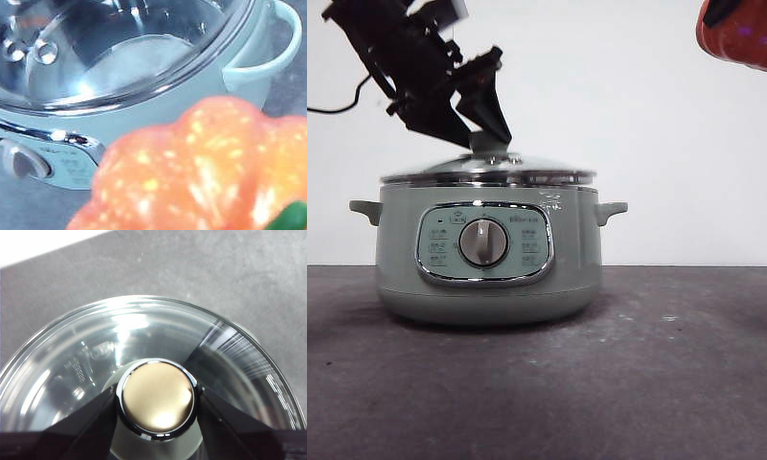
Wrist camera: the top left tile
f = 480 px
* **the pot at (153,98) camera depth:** 30.6 cm.
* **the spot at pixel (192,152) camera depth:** 9.5 cm.
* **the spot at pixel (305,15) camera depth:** 49.4 cm.
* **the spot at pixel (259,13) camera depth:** 34.0 cm.
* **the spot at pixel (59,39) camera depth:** 48.6 cm.
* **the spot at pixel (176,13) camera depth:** 47.8 cm.
